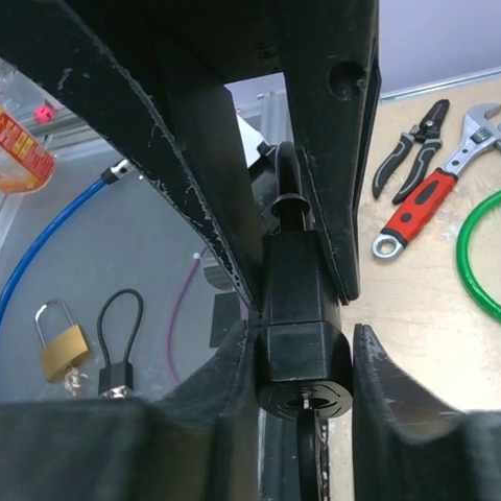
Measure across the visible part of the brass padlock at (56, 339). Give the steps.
Real size ≈ 5.0 cm
Edges: (42, 345), (80, 329)
Size in pixels = √((80 − 42)² + (345 − 329)²) = 41 px
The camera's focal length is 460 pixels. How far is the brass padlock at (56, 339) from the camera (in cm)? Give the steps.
Depth = focal length × real size ÷ size in pixels = 460 × 5.0 ÷ 41 = 56.1 cm
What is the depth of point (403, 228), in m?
0.496
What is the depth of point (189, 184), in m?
0.113
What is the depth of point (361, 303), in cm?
47.7
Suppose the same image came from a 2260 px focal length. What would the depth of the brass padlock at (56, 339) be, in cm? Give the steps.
Depth = focal length × real size ÷ size in pixels = 2260 × 5.0 ÷ 41 = 275.6 cm
